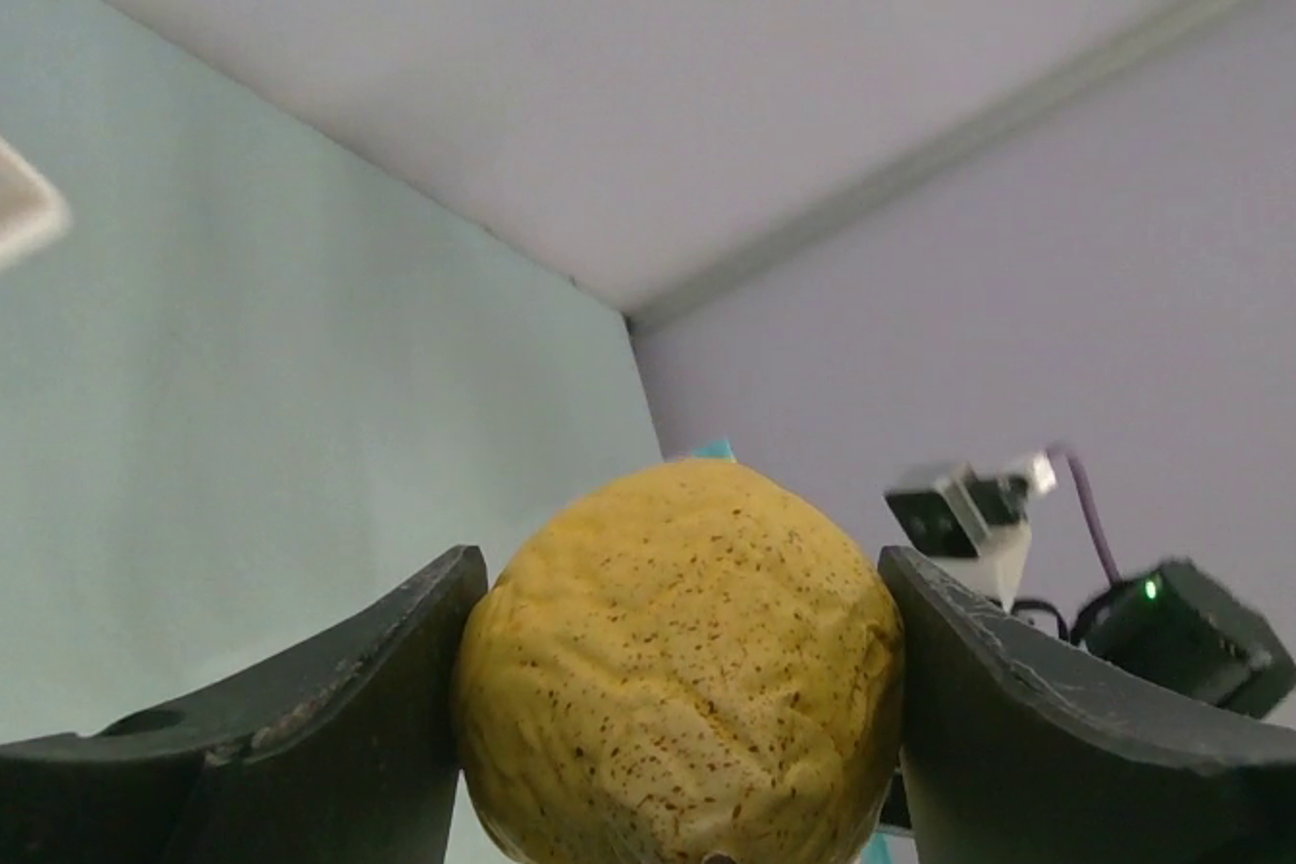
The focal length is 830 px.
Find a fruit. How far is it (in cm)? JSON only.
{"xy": [681, 675], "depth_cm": 10.1}
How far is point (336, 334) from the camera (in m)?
0.598
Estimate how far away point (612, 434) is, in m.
0.905
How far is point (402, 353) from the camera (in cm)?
65.2
